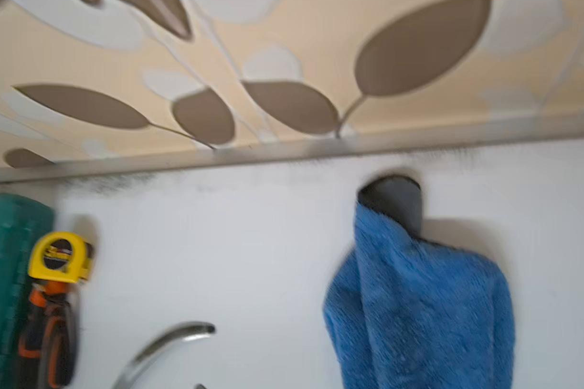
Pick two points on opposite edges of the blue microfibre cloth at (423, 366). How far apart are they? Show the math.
True size ≈ 12.8 cm
Edges: (340, 366), (512, 366)
Size in the image = 512 - 340 = 172 px
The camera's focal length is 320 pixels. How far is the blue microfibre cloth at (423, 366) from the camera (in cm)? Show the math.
Depth = focal length * true size / size in the image = 320 * 12.8 / 172 = 23.8 cm
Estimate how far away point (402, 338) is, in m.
0.24
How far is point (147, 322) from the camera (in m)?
0.35
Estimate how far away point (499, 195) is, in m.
0.28
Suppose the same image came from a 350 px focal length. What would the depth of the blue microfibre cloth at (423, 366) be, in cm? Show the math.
Depth = focal length * true size / size in the image = 350 * 12.8 / 172 = 26.0 cm
